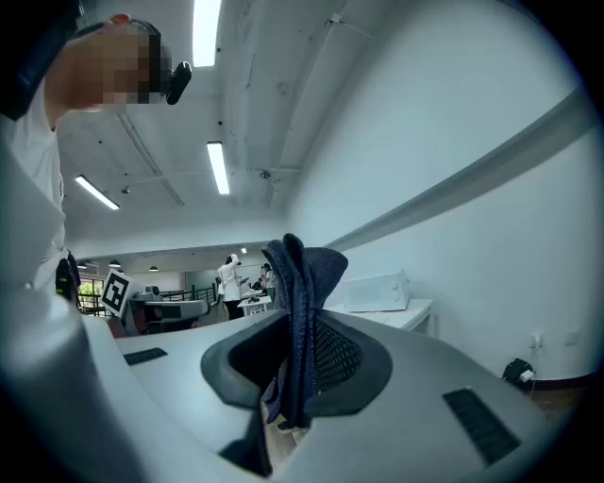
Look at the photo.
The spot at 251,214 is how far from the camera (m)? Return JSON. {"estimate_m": 3.97}
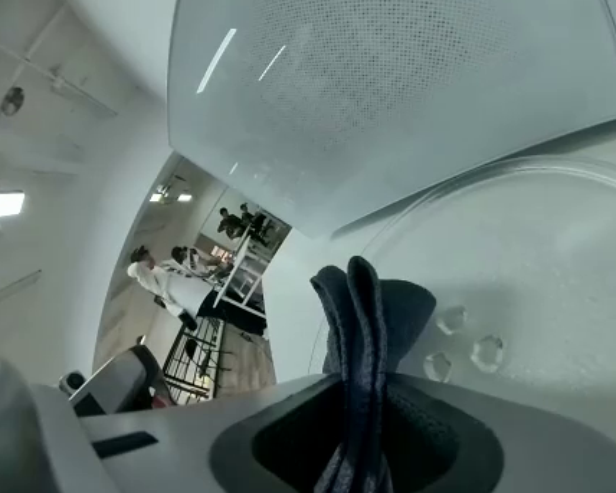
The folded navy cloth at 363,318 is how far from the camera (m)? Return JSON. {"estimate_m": 0.09}
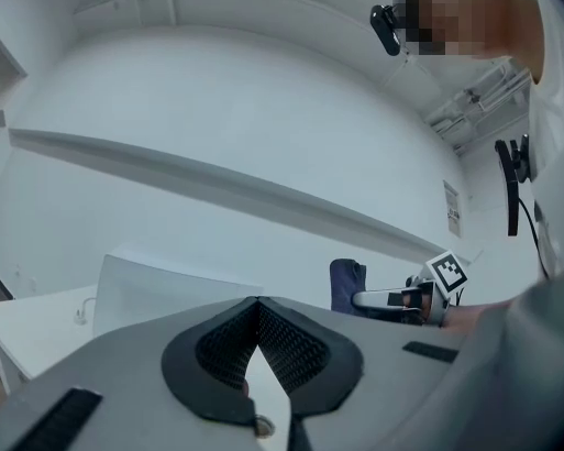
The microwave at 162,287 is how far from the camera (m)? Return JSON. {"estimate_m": 0.33}
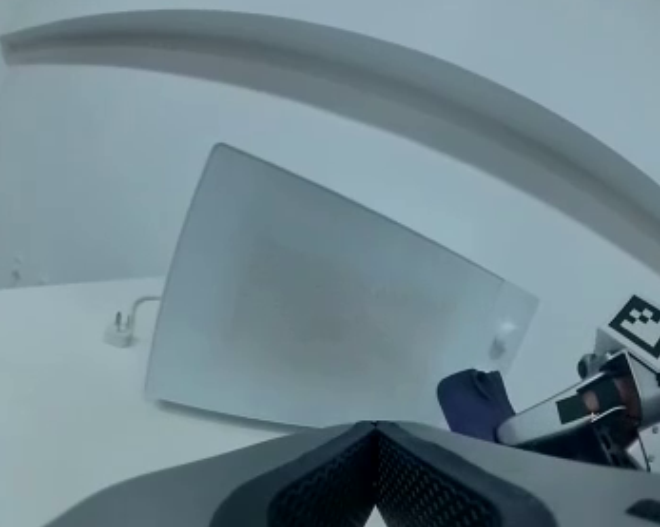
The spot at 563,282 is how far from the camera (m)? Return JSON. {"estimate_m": 0.68}
